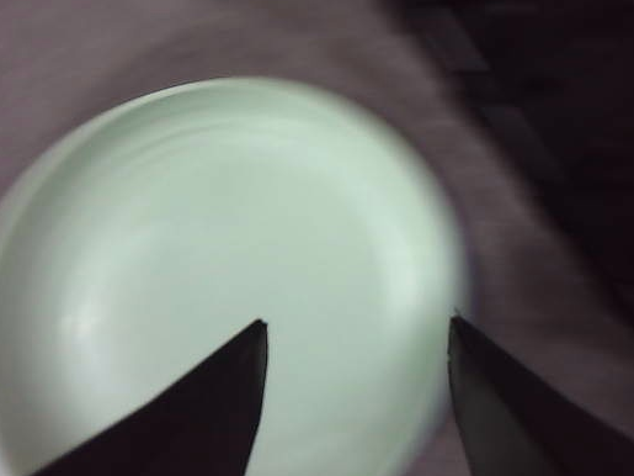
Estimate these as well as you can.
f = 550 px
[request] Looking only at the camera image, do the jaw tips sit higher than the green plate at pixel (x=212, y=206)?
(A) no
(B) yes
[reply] A
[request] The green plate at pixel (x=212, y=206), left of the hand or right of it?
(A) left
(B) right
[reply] A
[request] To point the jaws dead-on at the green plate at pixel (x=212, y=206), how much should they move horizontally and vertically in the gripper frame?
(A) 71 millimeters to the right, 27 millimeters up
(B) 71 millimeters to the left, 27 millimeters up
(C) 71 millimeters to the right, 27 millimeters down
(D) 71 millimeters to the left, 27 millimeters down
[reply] D
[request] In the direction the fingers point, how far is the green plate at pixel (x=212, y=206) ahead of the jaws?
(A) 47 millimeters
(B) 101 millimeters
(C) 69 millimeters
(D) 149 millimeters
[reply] D
